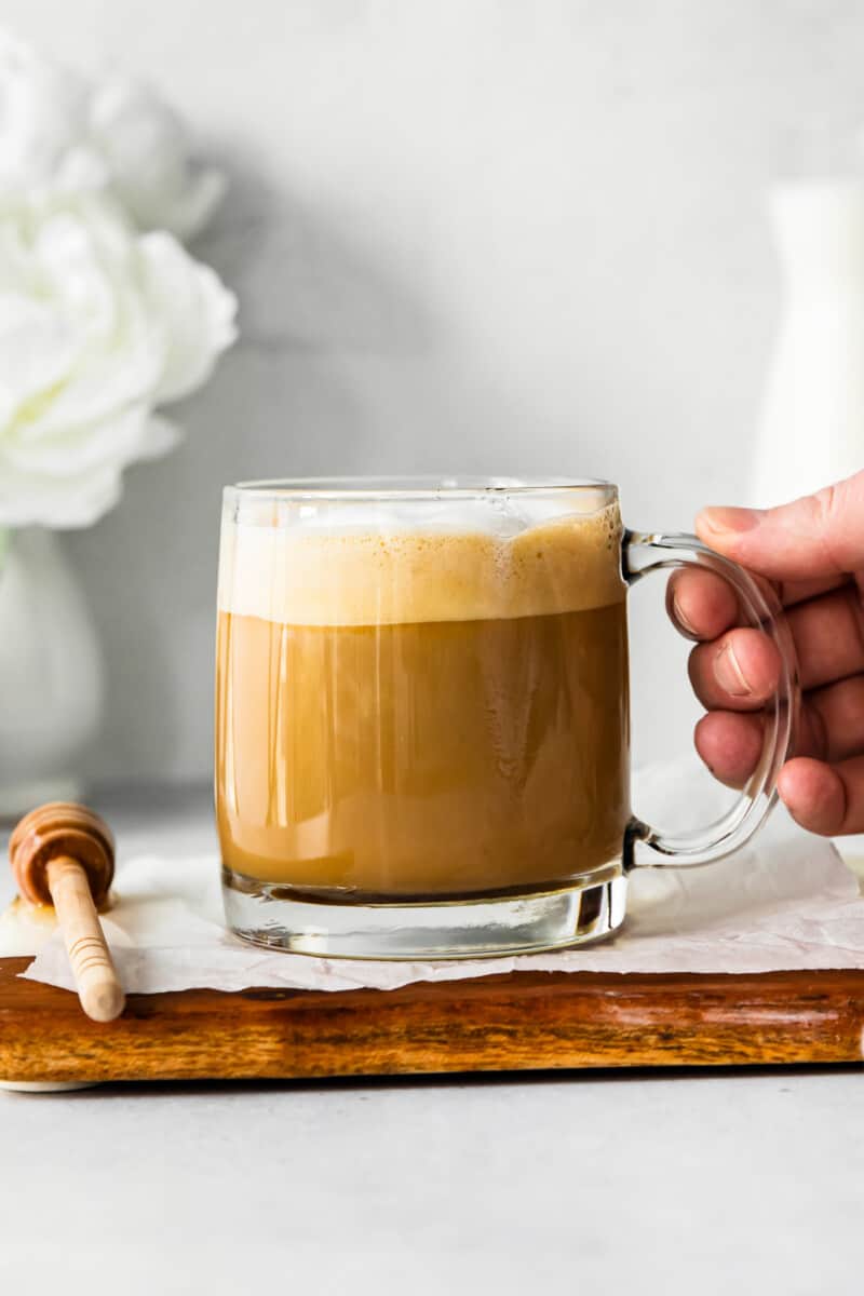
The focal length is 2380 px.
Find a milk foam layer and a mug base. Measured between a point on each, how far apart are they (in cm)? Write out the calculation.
Milk foam layer: at (417, 570), depth: about 46.8 cm
Mug base: at (426, 919), depth: about 47.3 cm
Difference in the image plane: about 6.9 cm
Depth difference = 47.3 - 46.8 = 0.5 cm
Straight-line distance = sqrt(difference in the image plane^2 + depth difference^2) = sqrt(6.9^2 + 0.5^2) = 6.9 cm
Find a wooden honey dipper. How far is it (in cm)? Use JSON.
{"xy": [73, 892], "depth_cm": 49.6}
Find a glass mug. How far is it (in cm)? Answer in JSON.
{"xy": [442, 715], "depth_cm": 47.1}
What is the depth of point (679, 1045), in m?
0.45
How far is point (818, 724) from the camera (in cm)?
61.4
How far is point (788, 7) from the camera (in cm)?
71.9
